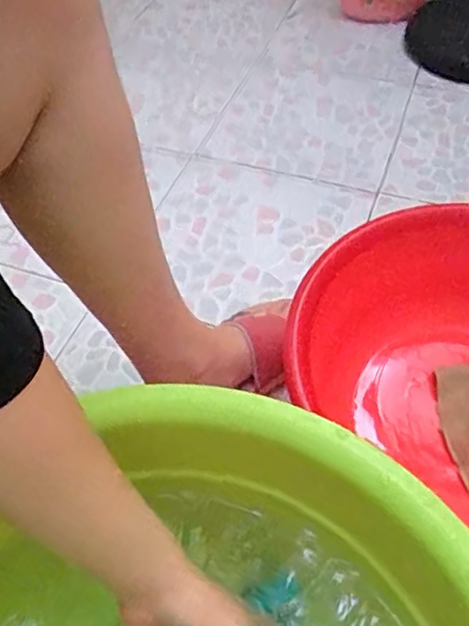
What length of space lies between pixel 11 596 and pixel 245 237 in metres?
0.500

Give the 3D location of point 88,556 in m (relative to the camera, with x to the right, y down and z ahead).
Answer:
(-0.090, 0.149, 0.394)

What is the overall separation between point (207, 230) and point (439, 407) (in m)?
0.385

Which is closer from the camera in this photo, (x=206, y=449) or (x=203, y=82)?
(x=206, y=449)

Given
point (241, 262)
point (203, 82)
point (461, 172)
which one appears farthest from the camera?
point (203, 82)

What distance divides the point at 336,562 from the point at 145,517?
160 millimetres

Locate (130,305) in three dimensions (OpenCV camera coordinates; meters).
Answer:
(-0.083, -0.007, 0.492)

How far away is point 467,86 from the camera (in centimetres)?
97.5

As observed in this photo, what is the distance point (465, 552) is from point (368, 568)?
0.270 ft

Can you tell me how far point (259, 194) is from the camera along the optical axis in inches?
34.58

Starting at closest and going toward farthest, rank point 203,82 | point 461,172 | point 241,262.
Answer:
1. point 241,262
2. point 461,172
3. point 203,82

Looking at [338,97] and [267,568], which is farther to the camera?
[338,97]

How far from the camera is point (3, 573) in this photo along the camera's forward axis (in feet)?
1.620

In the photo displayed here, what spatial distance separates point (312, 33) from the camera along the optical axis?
3.496 feet

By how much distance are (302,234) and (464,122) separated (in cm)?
34.5

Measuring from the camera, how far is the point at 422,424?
0.682m

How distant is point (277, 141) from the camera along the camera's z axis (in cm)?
97.7

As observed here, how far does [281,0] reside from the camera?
43.53 inches

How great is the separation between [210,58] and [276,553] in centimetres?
88.9

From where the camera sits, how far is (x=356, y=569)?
0.468m

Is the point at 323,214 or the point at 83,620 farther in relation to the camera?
the point at 323,214

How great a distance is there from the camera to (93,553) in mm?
393

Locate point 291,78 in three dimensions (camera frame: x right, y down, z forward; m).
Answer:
(0.098, -0.405, 1.023)
